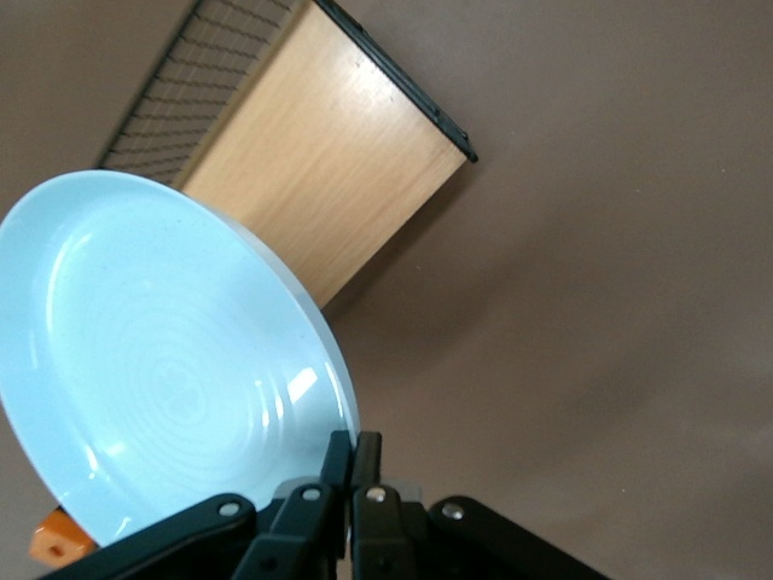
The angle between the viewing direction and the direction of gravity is 22 degrees.
